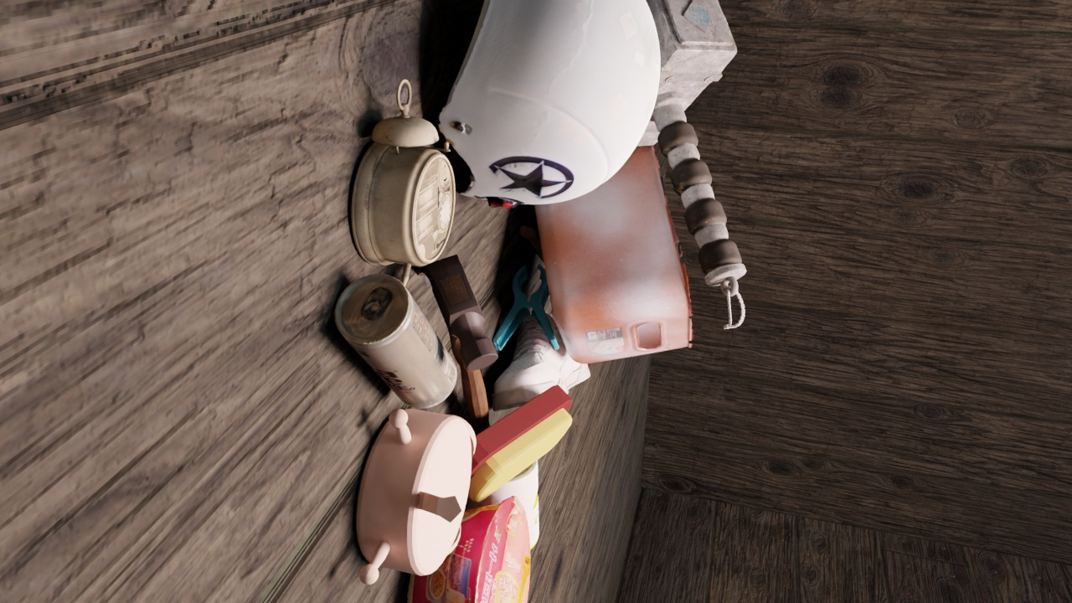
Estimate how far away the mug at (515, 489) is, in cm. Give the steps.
Edge pixels: (533, 462), (533, 548)
Real span across the view ≈ 9.7 cm
Span in pixels = 548 − 462 = 86 px
Focal length ≈ 770 px
Distance = focal length × real span / span in pixels = 770 × 9.7 / 86 = 86.8 cm
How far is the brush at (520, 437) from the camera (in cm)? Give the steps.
Edge pixels: (471, 476), (571, 402)
Real span across the view ≈ 13.0 cm
Span in pixels = √((571 − 471)² + (476 − 402)²) = 124 px
Distance = focal length × real span / span in pixels = 770 × 13.0 / 124 = 80.7 cm
